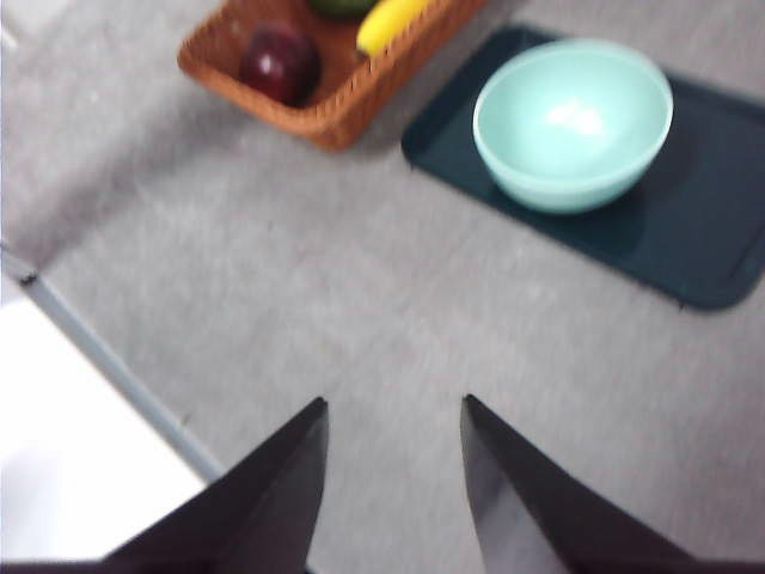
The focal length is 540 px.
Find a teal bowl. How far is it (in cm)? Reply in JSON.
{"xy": [571, 118], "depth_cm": 40.0}
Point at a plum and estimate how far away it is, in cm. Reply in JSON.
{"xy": [280, 62], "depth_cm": 43.8}
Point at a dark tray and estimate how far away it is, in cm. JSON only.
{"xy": [686, 227], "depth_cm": 35.1}
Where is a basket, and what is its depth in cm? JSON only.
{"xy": [356, 84], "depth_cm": 39.8}
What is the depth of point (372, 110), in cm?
45.0
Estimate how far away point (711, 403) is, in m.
0.302
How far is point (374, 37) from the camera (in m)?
0.442
